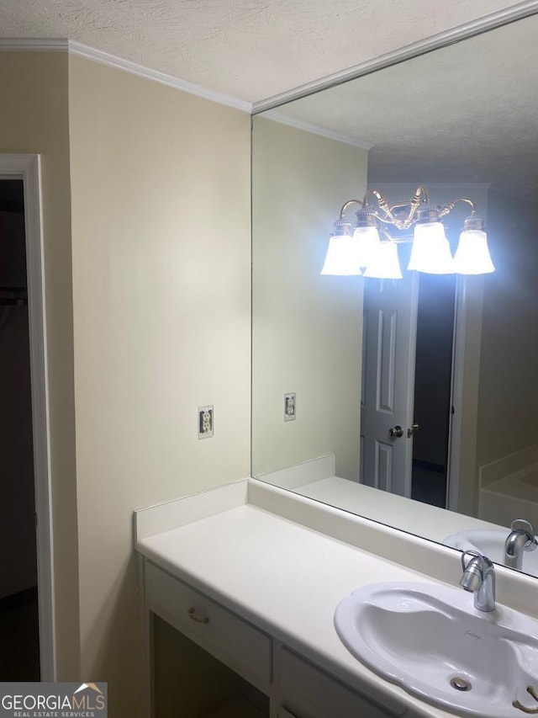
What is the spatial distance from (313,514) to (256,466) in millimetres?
340

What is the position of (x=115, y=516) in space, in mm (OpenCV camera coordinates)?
(-491, 503, 1738)

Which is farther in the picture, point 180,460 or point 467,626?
point 180,460

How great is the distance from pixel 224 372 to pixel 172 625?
860 millimetres

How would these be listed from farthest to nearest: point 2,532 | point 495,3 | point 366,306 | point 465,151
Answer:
point 2,532 > point 366,306 > point 465,151 > point 495,3

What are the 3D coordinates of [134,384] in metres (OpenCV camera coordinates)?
(-0.43, 0.08, 1.74)

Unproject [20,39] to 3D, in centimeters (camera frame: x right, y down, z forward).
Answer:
(-68, -88, 150)

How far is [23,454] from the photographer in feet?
8.89

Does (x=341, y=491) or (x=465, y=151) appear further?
(x=341, y=491)

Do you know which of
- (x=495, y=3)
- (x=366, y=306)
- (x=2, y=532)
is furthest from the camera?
(x=2, y=532)

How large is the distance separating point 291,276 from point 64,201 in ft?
2.83

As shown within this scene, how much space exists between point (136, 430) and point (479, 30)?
149 cm

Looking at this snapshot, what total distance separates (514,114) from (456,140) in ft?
0.57

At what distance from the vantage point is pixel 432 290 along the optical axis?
1.69 m

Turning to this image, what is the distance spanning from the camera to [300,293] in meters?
2.08

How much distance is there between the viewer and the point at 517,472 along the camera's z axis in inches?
58.5

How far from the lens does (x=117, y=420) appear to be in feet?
5.61

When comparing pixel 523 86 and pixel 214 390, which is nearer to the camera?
pixel 523 86

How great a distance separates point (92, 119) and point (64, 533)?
4.07 ft

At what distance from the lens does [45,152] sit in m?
1.56

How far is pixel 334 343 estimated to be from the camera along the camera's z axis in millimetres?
2021

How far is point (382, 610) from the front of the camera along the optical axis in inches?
55.1

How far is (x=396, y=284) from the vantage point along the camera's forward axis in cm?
179
